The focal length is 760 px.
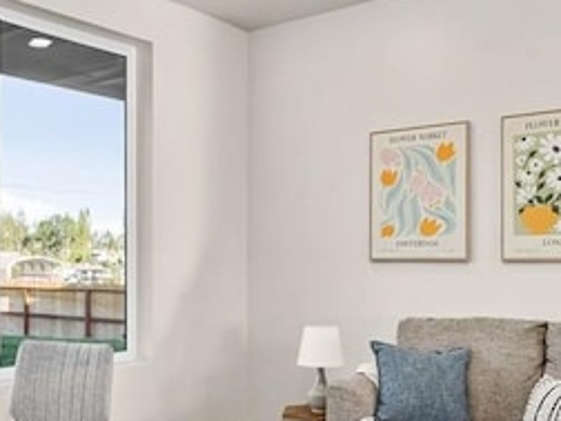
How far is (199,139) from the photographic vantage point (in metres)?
4.73

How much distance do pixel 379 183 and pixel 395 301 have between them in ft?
2.26

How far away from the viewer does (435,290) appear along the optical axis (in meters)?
4.22

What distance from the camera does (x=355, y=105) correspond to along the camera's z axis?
4.59 m

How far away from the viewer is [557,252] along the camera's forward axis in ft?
12.5

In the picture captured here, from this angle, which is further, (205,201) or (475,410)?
(205,201)

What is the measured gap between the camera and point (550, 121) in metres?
3.87

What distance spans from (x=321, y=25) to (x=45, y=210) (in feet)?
6.70

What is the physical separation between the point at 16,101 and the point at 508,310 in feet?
9.07

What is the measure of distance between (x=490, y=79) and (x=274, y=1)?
1.35 meters

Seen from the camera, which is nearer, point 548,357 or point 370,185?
point 548,357

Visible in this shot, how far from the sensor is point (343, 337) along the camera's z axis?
4.55m

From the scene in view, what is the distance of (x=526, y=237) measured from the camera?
3903 millimetres

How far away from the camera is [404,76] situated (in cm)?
441

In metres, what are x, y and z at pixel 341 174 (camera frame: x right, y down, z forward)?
(0.37, -0.21, 4.62)

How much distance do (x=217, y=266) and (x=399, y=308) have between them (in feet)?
3.94

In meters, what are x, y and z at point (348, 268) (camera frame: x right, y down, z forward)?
(0.41, 0.35, 4.57)

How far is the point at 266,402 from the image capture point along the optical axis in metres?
4.89

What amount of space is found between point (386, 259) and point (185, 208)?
124cm

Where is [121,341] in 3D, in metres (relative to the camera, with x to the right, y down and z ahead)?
(-0.93, 0.77, 4.35)

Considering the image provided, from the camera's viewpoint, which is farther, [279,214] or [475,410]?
[279,214]
